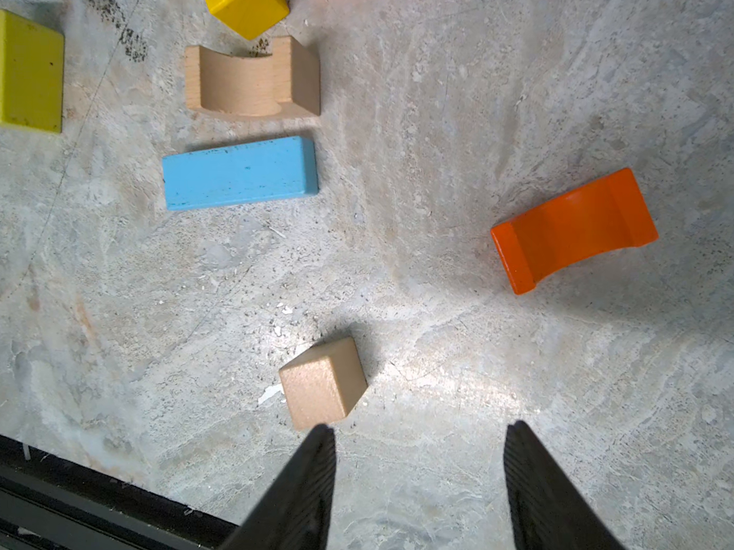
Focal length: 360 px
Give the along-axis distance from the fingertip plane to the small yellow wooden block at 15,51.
161mm from the fingertips.
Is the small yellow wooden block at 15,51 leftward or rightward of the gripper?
Left.
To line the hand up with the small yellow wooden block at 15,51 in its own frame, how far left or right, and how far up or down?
The gripper should go 227mm to the left and 88mm up.
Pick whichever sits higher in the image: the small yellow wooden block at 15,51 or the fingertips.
In the image, the small yellow wooden block at 15,51 appears higher than the fingertips.
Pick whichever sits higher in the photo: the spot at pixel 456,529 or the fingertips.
In the photo, the fingertips appear higher than the spot at pixel 456,529.
